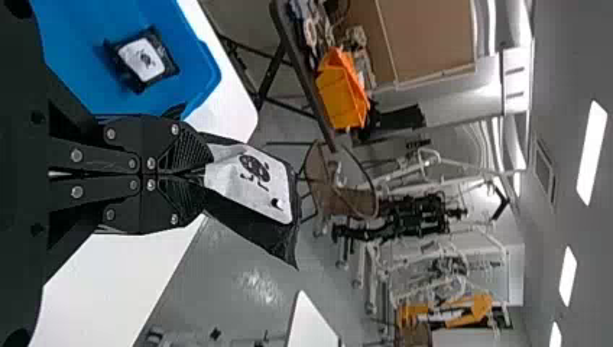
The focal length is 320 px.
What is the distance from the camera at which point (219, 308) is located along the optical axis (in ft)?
5.67

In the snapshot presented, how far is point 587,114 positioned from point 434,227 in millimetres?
2062

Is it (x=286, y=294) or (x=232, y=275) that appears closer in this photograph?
(x=232, y=275)

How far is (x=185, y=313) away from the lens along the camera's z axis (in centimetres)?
151.7

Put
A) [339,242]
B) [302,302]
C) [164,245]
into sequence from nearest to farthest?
1. [164,245]
2. [302,302]
3. [339,242]

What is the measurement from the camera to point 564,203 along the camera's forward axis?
420.5cm

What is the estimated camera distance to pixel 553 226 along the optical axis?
4734mm

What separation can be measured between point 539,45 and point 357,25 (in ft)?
8.02

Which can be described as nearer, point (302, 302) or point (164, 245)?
point (164, 245)

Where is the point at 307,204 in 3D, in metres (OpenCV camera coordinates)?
(-0.035, 0.305, 2.964)

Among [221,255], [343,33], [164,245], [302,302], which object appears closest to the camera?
[164,245]

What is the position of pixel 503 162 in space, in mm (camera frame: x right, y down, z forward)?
(3233, -160, 5223)

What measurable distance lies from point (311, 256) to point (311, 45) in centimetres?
203.5

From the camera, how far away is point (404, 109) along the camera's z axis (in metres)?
5.57

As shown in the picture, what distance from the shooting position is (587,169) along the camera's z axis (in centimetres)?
340.3

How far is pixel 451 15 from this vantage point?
3.25 metres

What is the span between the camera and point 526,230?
5.91m

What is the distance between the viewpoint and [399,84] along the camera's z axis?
378.4 centimetres

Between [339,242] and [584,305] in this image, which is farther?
[584,305]

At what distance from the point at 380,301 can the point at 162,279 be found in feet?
15.85

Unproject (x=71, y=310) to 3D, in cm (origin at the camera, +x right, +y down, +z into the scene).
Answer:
(-29.5, 17.0, 38.4)

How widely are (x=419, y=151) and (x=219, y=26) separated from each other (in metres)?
2.65

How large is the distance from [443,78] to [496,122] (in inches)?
71.01
